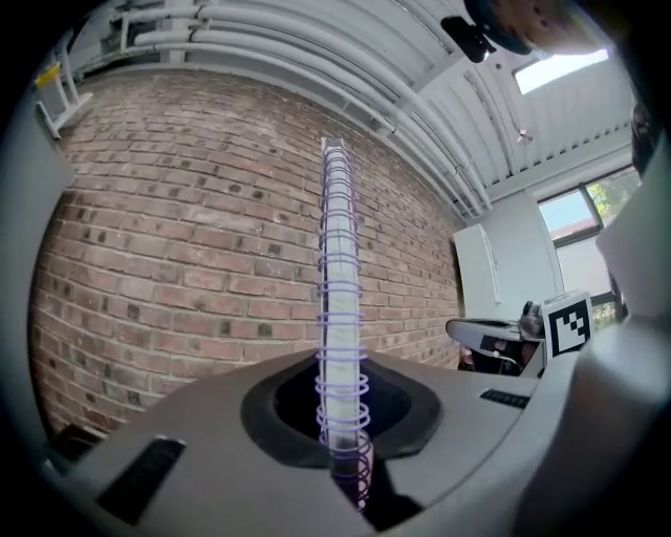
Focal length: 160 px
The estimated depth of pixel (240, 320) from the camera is 370 millimetres.
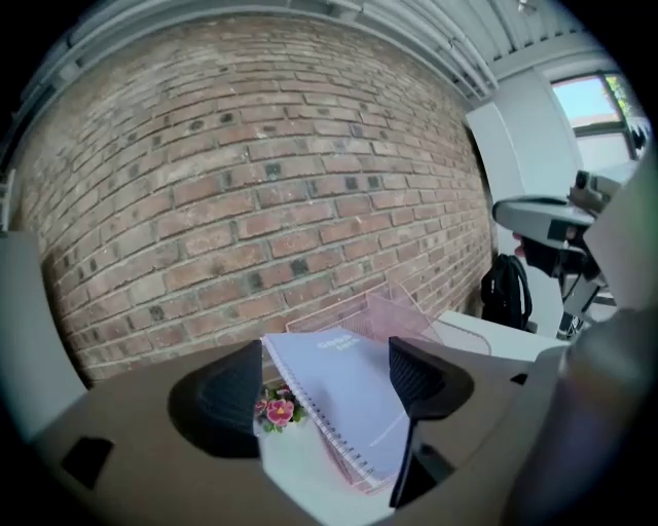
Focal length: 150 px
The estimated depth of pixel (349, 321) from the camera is 413 millimetres.
